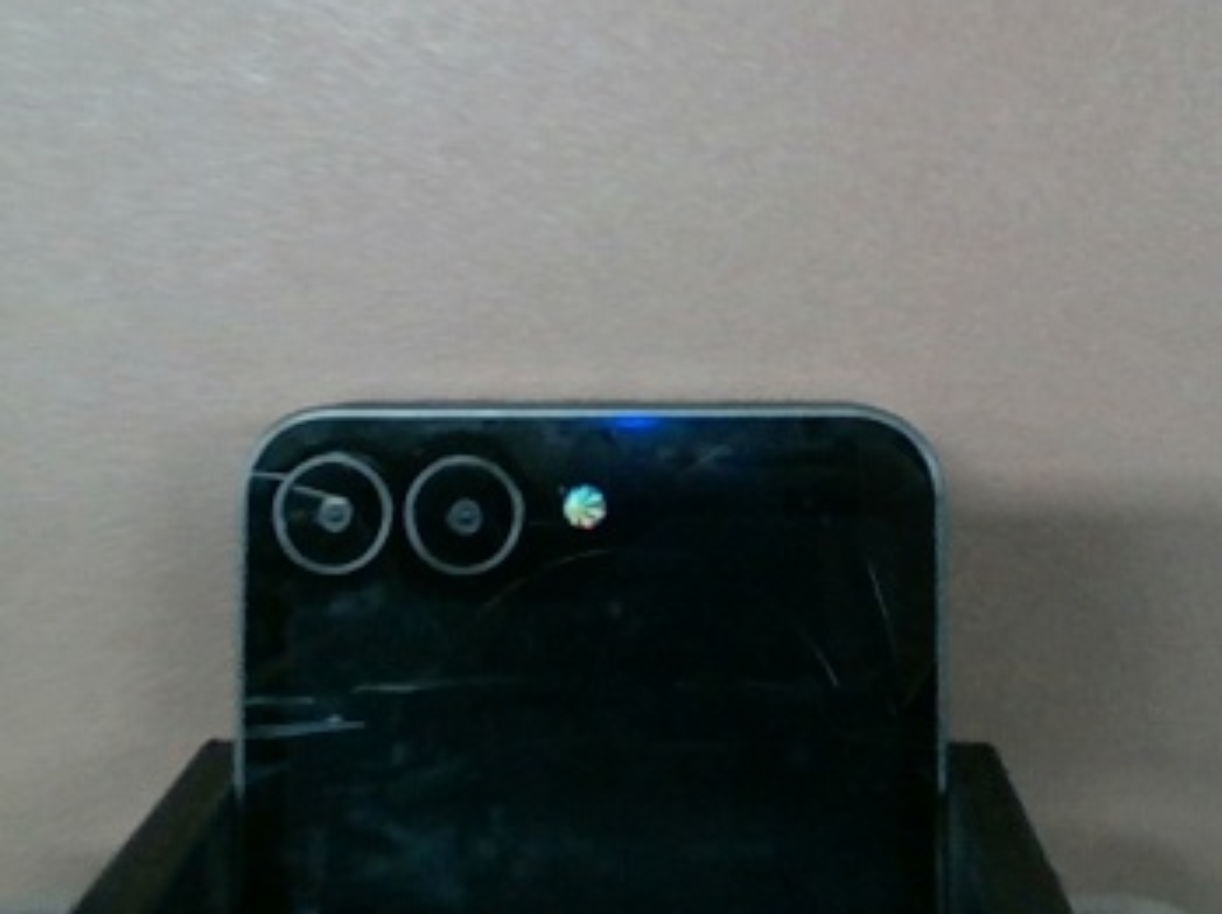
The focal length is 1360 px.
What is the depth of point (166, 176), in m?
0.160
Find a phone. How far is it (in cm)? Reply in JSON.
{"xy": [589, 730], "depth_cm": 14.1}
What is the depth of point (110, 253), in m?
0.160
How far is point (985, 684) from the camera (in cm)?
16.1
